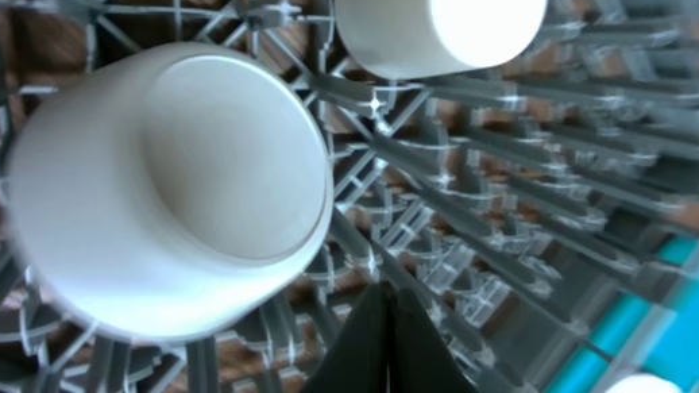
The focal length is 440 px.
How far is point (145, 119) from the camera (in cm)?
14.3
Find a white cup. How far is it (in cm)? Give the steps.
Location: (170, 169)
Edges: (97, 74), (243, 314)
Size in the image = √((243 − 97)² + (314 − 74)²) = 281 px
Physical size ≈ 10.2 cm
Distance = focal length × physical size / size in the image = 440 × 10.2 / 281 = 16.0 cm
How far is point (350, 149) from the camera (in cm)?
26.7
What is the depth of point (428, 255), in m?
0.300
